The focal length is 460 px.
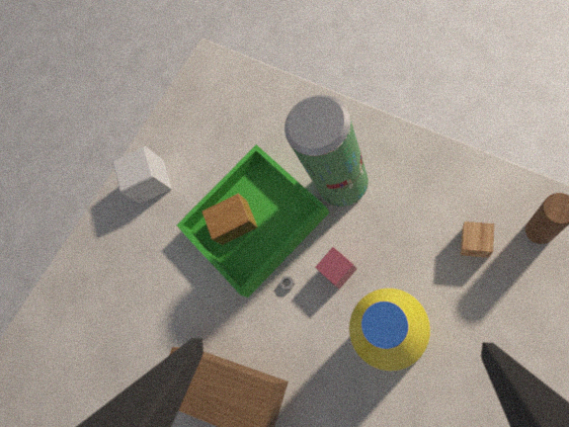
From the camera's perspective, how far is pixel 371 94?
148.3cm

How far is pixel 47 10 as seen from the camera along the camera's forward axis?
6.659ft

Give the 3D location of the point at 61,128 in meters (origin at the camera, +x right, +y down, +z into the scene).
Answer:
(-0.830, -0.321, 1.809)

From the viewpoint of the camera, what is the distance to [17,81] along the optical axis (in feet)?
6.395

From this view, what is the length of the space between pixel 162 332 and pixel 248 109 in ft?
0.865

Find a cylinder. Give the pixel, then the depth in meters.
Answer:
[551,217], 0.344 meters

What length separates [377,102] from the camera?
57.83 inches

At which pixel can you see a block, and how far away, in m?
[336, 268], 0.425 m

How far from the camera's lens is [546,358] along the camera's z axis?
37.4 centimetres

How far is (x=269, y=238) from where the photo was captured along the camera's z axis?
47.8 centimetres

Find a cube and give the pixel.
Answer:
(477, 239)

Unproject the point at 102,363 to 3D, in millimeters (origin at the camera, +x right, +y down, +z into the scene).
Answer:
(-188, 156, 493)

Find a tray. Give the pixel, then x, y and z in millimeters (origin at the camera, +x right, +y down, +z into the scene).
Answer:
(271,213), at (-13, -1, 487)

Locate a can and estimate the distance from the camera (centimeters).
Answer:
(328, 148), 34.6 centimeters

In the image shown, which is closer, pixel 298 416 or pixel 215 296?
pixel 298 416

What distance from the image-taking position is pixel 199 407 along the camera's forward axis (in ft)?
1.332

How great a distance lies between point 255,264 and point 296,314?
0.223 ft

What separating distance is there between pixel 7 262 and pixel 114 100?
26.94 inches

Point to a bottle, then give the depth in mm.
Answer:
[389,329], 289 mm

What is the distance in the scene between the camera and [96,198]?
56.0cm

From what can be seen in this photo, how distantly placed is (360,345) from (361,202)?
179mm
